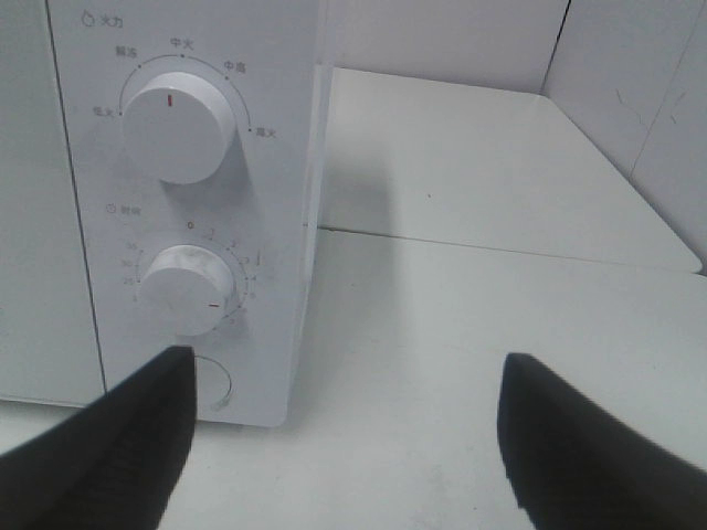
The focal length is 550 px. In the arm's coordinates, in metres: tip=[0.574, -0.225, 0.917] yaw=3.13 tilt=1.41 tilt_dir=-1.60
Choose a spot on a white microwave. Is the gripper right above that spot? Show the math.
White microwave: pixel (162, 122)
Where the gripper would land: below the image
Error right in the image ≈ -0.068 m
Error up in the image ≈ 0.101 m
Image right, in the arm's axes = (cos(yaw), sin(yaw)) = (cos(3.13), sin(3.13)) = (-1.000, 0.012)
Image up, in the arm's axes = (-sin(yaw), cos(yaw)) = (-0.012, -1.000)
Move = error right × image right + error up × image up = -0.068 × (-1.000, 0.012) + 0.101 × (-0.012, -1.000) = (0.067, -0.102) m
Target = tip + move = (0.574, -0.225) + (0.067, -0.102) = (0.641, -0.327) m
Distance to move = √(0.067² + (-0.102)²) = 0.122 m
Lined up (within 0.02 m)? 0.122 ≥ 0.02, so no
